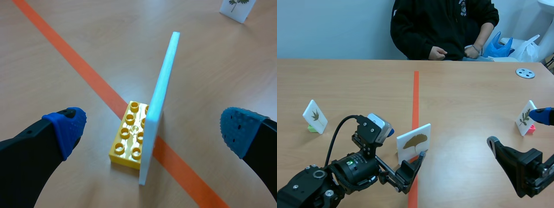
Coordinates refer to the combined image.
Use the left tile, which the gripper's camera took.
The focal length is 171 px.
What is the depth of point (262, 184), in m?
0.16
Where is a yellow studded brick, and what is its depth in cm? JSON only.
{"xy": [127, 139], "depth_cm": 15.9}
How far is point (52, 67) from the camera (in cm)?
22.8
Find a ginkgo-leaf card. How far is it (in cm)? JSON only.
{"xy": [161, 100], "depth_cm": 8.4}
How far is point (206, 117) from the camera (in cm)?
20.1
